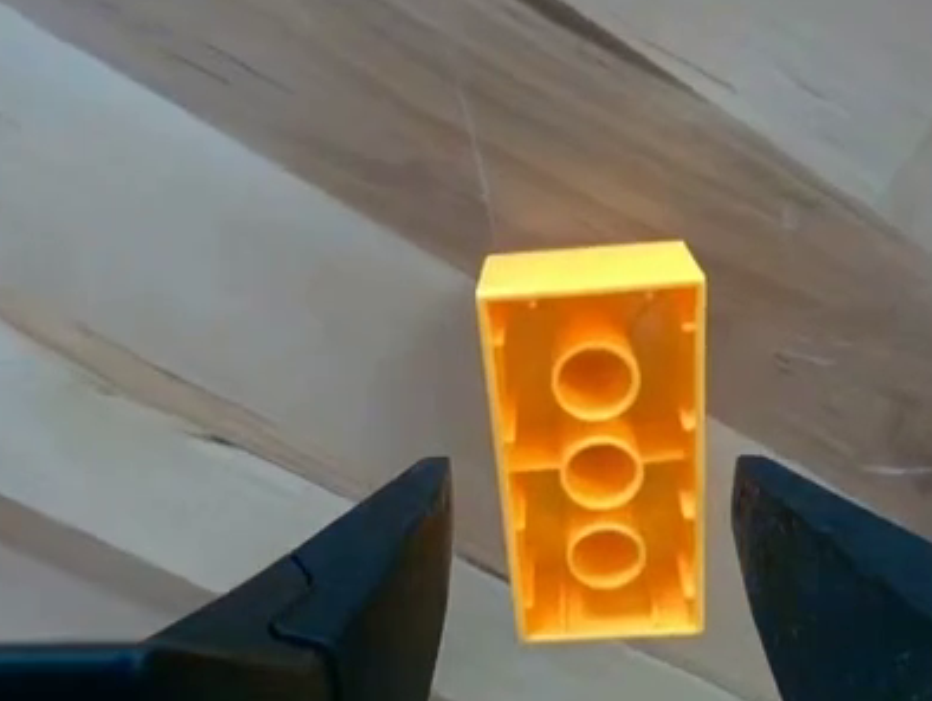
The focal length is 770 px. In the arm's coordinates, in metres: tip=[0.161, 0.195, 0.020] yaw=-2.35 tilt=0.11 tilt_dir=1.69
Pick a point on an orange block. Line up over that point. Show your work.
Orange block: at (590, 311)
Spot straight below the gripper: (601, 464)
Gap right in the picture ≈ -0.003 m
Gap up in the picture ≈ 0.023 m
Picture right, in the arm's axes = (cos(yaw), sin(yaw)) = (cos(-2.35), sin(-2.35)) = (-0.703, -0.711)
Picture up, in the arm's axes = (-sin(yaw), cos(yaw)) = (0.711, -0.703)
Move = gap right × picture right + gap up × picture up = -0.003 × (-0.703, -0.711) + 0.023 × (0.711, -0.703) = (0.018, -0.014) m
New position = tip + move = (0.161, 0.195) + (0.018, -0.014) = (0.179, 0.181) m
Distance to move = √(0.018² + (-0.014)²) = 0.023 m
Lined up to begin with (within 0.02 m)? 0.023 ≥ 0.02, so no
